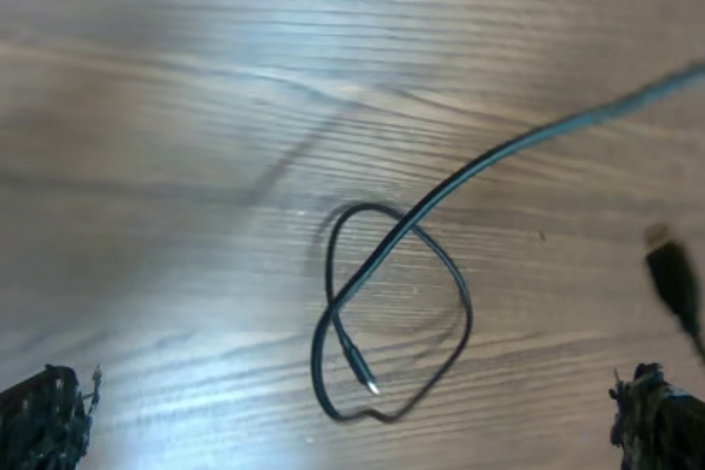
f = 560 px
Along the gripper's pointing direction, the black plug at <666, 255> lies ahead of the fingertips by 12.1 inches.
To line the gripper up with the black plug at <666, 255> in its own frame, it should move 9.5 inches right and 6.3 inches down.
